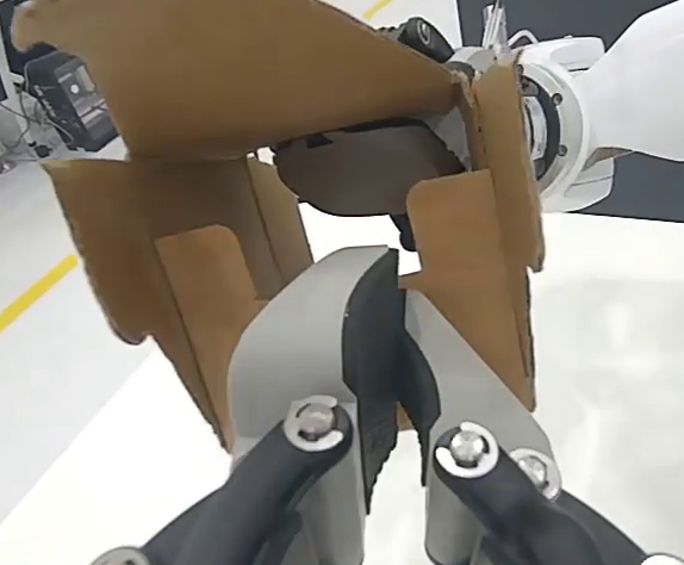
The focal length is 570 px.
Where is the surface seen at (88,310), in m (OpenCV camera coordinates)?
(-0.803, 0.090, 1.865)

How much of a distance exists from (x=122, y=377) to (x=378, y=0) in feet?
9.48

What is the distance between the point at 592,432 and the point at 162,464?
1.157 feet

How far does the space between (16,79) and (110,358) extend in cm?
190.6

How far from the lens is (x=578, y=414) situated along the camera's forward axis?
0.41 meters

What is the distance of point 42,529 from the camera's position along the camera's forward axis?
0.47m

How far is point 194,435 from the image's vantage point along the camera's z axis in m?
0.51

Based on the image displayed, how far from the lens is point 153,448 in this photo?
0.51 m

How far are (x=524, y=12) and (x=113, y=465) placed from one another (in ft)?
3.05

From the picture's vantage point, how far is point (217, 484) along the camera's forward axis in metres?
0.46

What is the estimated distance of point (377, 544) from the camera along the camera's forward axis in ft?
1.28

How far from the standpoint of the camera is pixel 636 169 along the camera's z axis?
107.3 cm

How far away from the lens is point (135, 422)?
0.54 m

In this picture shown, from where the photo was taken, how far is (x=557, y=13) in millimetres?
939

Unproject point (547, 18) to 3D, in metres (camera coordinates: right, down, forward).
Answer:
(0.349, -0.451, 0.947)

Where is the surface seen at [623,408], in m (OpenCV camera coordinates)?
(0.211, 0.094, 0.406)
